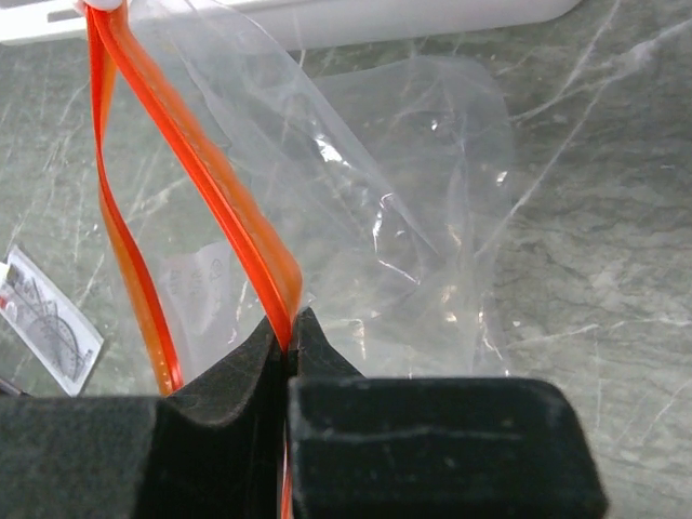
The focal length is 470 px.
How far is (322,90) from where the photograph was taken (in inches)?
14.63

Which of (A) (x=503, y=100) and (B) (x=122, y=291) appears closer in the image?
(A) (x=503, y=100)

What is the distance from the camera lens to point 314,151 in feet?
1.233

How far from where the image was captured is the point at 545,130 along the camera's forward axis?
31.6 centimetres

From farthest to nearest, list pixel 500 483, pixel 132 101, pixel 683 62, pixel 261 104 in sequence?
pixel 132 101 > pixel 261 104 > pixel 683 62 > pixel 500 483

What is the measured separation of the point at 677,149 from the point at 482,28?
0.141 m

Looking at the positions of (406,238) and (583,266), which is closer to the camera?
(583,266)

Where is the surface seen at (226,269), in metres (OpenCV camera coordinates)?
(-0.106, 0.009, 0.406)

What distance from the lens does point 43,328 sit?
489mm

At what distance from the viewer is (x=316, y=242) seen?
1.238 feet

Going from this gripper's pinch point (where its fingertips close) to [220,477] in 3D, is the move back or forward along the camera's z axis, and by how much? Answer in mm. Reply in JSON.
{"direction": "back", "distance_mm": 95}

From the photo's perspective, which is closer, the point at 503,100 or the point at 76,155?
the point at 503,100

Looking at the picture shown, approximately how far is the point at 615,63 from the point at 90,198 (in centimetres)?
46.7

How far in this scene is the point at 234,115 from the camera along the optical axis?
1.317ft

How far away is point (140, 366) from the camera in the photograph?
442mm

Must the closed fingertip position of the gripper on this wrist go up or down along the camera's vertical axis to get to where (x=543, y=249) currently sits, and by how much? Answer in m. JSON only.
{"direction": "up", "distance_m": 0.025}

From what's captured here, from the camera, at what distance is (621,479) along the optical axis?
0.991 ft

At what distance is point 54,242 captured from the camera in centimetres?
48.6

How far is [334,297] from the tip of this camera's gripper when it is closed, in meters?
0.222

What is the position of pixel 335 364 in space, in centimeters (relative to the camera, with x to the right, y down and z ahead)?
(-0.2, 2.1, 9.6)

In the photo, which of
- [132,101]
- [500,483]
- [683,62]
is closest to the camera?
[500,483]

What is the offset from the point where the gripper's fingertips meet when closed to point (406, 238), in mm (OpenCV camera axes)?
(61, -34, 202)

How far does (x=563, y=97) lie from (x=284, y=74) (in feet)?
0.685

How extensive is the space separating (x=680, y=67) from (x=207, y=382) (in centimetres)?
33.2

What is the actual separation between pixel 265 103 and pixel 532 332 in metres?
0.271

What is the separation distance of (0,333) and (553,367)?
0.581 m

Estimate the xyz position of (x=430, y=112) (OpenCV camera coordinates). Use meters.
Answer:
(0.060, -0.106, 0.343)
